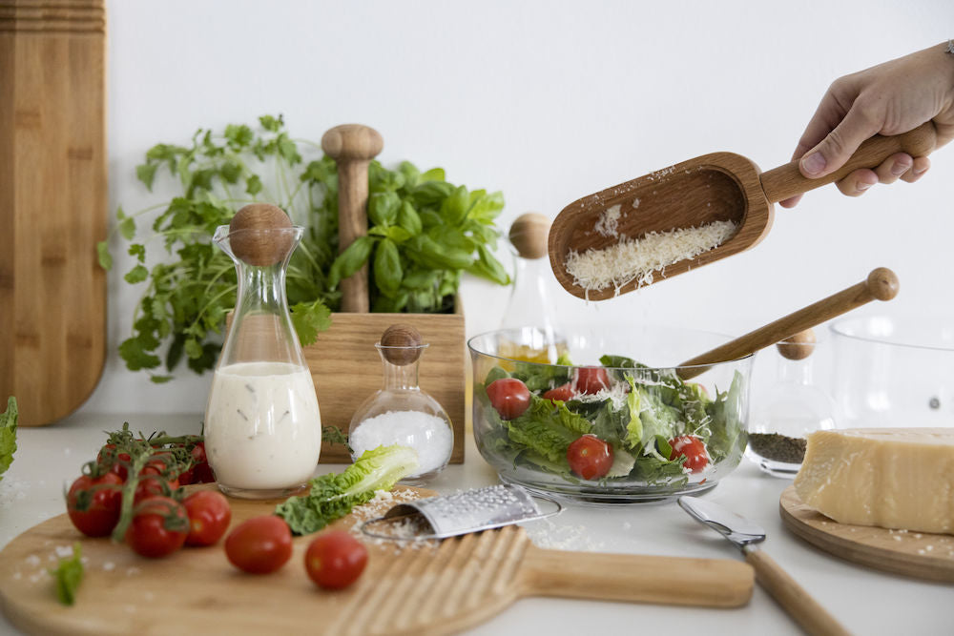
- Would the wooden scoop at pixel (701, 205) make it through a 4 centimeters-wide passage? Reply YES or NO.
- NO
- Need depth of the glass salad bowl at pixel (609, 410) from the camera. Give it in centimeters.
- The camera is 102.4 centimeters from the glass salad bowl at pixel (609, 410).
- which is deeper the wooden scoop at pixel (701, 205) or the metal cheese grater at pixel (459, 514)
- the wooden scoop
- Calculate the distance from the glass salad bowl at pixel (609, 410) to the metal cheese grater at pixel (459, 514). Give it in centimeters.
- 16.0 centimeters or so.
